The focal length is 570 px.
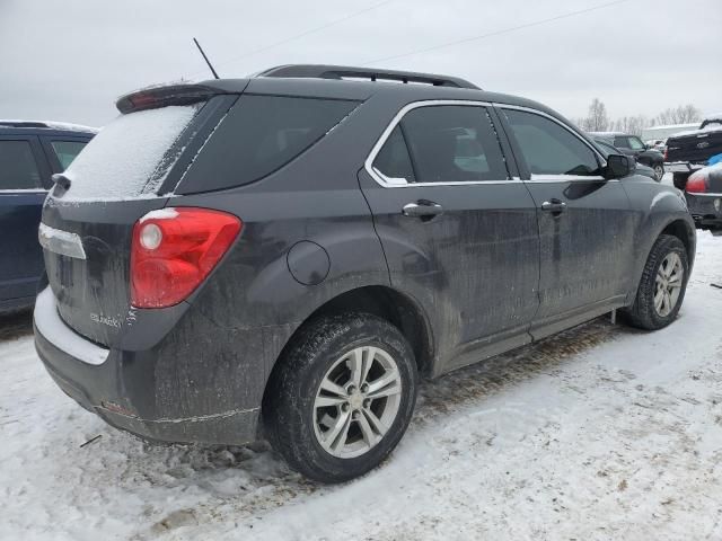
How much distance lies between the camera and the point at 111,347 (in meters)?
2.08

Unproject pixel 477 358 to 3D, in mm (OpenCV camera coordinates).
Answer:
(627, 476, 3039)

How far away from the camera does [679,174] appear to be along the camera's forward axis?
38.4 feet

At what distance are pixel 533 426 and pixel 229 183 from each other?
1954 mm

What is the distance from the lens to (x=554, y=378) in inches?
138

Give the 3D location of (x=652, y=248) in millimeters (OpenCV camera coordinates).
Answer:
(2142, -162, 4156)

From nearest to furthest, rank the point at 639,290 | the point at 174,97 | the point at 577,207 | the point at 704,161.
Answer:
the point at 174,97, the point at 577,207, the point at 639,290, the point at 704,161

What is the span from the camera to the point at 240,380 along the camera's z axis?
6.97ft

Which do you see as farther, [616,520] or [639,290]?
[639,290]

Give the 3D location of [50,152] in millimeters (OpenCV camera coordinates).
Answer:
(-2751, -1043, 5008)

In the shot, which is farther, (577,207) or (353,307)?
(577,207)

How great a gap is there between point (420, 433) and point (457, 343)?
50 cm

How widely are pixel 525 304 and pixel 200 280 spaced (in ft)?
6.11

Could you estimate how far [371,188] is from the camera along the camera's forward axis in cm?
246

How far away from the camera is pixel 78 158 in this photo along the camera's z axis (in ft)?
9.24

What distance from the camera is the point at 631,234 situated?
12.6ft

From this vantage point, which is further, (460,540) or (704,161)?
(704,161)

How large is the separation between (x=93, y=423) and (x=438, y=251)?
6.79 feet

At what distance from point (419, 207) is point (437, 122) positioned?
58 cm

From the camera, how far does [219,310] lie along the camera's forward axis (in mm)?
2021

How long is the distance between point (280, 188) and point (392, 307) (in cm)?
83

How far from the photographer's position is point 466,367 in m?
3.71

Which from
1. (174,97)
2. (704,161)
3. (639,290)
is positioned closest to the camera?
(174,97)
